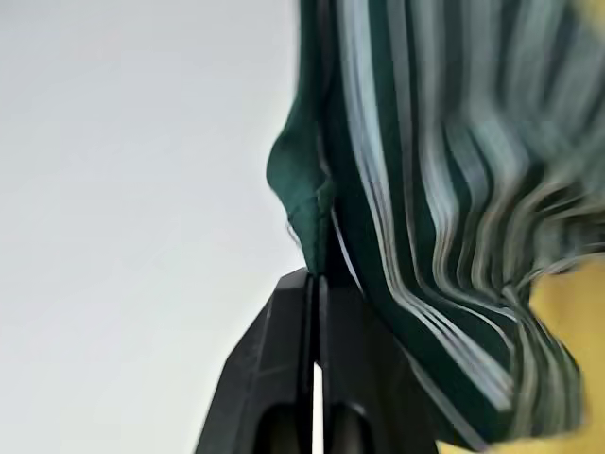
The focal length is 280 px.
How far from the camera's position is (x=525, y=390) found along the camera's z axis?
16.4cm

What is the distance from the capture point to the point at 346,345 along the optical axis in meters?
0.06

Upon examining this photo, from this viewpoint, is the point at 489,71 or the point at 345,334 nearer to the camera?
the point at 345,334

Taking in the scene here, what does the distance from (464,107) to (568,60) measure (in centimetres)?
6.7

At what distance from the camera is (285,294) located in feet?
0.25

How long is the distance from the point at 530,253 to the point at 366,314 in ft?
0.55

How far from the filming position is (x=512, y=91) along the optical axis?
16.9cm

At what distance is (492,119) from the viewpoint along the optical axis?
0.550ft

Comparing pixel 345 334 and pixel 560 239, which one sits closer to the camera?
pixel 345 334

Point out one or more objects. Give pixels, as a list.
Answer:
- T-shirt (425,218)

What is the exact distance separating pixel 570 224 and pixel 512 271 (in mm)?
56

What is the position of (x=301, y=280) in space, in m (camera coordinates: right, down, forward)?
(-0.002, 0.010, 0.081)

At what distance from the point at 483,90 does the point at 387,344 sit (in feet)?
0.57

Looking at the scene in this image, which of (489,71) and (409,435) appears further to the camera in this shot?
(489,71)

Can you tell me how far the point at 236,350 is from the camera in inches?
2.48

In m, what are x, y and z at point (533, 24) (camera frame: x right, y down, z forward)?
(0.129, -0.126, 0.160)

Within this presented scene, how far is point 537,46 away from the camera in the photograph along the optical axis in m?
0.16

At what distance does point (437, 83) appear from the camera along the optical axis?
0.16 metres
